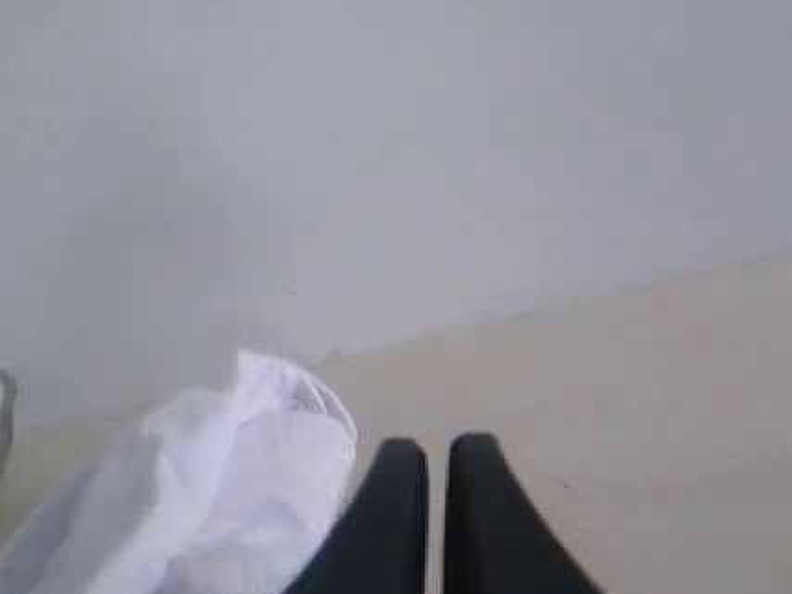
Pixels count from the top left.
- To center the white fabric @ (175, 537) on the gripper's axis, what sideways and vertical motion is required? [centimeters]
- 12.2 cm to the left, then 20.3 cm down
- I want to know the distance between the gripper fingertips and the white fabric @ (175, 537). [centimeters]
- ~35.1 cm
